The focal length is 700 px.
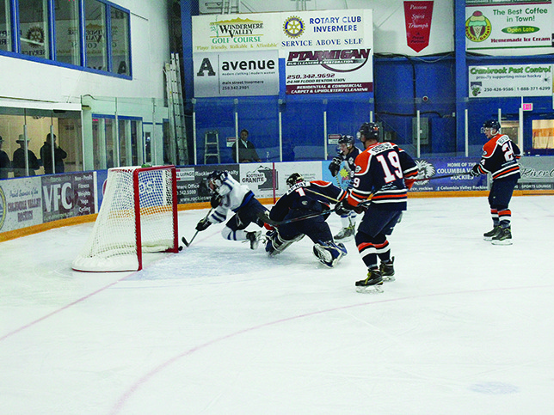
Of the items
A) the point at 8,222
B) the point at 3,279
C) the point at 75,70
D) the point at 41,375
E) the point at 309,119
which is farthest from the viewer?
the point at 309,119

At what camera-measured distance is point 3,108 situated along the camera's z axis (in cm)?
983

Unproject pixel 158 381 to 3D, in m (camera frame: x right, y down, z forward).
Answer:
(-0.58, 0.85, 3.43)

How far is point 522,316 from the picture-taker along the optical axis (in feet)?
14.9

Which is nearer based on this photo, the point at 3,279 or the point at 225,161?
the point at 3,279

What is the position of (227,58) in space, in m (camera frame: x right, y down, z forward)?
(-1.14, -3.44, 16.15)

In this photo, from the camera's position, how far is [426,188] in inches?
562

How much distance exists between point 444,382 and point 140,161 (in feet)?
34.3

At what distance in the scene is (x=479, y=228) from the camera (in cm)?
921

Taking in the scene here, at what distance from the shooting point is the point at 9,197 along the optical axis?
9.03 meters

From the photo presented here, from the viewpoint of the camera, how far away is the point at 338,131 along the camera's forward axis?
46.9 feet

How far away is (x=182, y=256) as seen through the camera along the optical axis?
24.6 feet

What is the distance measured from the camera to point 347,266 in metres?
6.65

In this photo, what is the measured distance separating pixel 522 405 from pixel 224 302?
8.82 ft

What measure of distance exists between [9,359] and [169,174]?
5.74 m

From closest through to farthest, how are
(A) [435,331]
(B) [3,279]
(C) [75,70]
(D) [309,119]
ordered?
(A) [435,331] → (B) [3,279] → (C) [75,70] → (D) [309,119]

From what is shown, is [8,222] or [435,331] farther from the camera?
[8,222]

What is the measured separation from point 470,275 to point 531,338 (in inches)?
82.8

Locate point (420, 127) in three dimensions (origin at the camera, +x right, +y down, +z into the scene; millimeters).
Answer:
(3245, -1812, 15803)

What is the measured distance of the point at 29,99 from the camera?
10610 millimetres

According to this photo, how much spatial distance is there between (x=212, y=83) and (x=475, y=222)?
8185 millimetres

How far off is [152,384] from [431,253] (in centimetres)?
459

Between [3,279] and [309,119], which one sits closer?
[3,279]
